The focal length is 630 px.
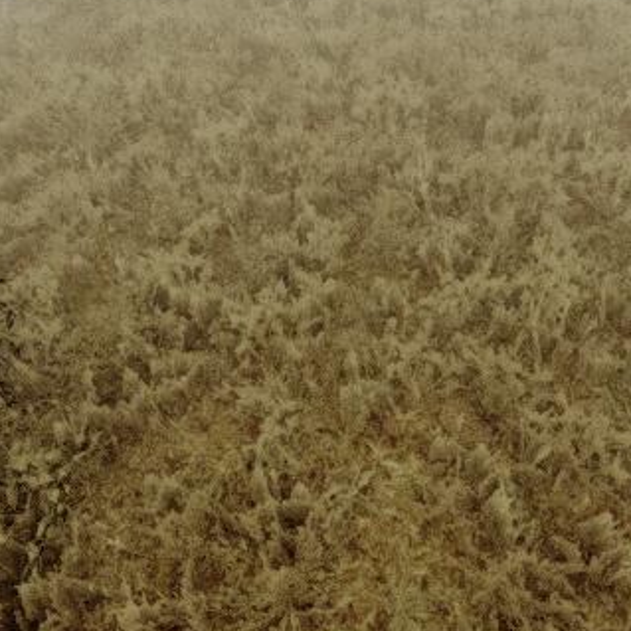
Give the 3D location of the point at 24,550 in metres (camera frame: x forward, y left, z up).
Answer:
(3.83, 1.58, -1.24)

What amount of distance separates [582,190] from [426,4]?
119 inches

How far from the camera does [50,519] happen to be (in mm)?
3706

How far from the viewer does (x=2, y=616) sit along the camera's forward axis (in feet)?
12.0

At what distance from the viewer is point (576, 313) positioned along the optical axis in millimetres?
4458

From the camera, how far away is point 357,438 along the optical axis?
13.5ft

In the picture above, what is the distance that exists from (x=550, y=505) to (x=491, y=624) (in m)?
0.74

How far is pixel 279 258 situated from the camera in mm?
4685

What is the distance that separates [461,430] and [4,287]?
3.24 meters

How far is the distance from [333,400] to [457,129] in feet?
9.64

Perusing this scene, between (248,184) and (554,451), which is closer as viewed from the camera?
(554,451)

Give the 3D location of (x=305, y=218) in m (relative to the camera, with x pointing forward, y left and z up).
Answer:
(4.94, 0.07, 0.78)

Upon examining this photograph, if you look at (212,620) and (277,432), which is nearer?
(212,620)

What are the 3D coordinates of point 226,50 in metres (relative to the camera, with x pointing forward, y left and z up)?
(6.46, 0.97, 2.87)

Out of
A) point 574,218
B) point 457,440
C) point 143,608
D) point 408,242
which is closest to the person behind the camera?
point 143,608

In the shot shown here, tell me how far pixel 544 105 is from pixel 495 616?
399 cm

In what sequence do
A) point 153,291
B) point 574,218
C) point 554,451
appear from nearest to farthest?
1. point 554,451
2. point 153,291
3. point 574,218

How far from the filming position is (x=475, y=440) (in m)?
4.04

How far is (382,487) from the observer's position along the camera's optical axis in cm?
378

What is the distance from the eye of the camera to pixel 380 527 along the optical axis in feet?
12.5

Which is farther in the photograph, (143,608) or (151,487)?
(151,487)

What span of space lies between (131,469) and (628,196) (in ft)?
13.8

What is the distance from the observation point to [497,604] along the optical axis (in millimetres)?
3387
